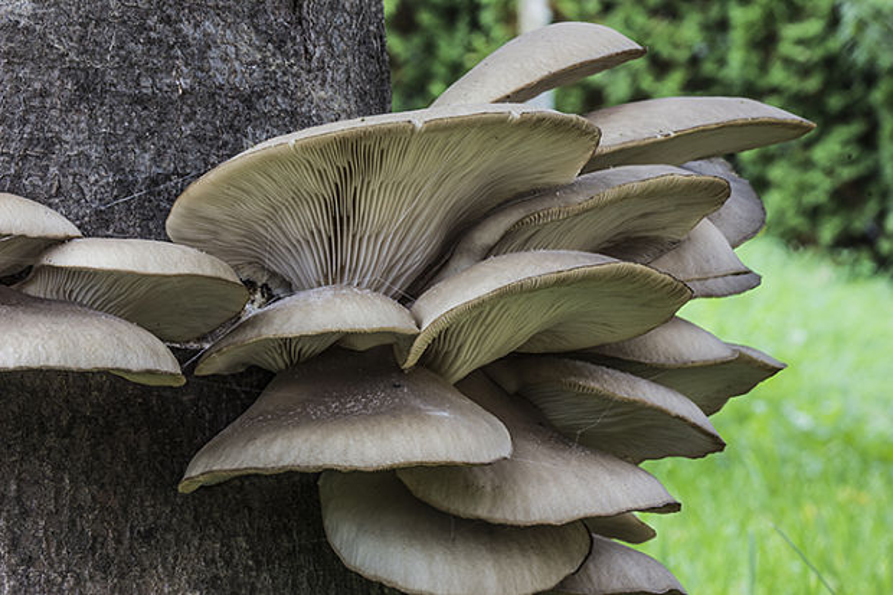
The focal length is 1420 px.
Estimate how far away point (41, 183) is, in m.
0.495
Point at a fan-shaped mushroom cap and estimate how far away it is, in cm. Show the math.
Pixel: (375, 192)
Opposite edges: (176, 241), (597, 137)
Span in the image = sqrt((597 - 176)^2 + (241 - 137)^2) = 434 px
True span ≈ 15.5 cm
Distance = focal length * true span / span in the image = 1420 * 15.5 / 434 = 50.7 cm
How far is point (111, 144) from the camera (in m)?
0.506
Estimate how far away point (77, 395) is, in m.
0.487
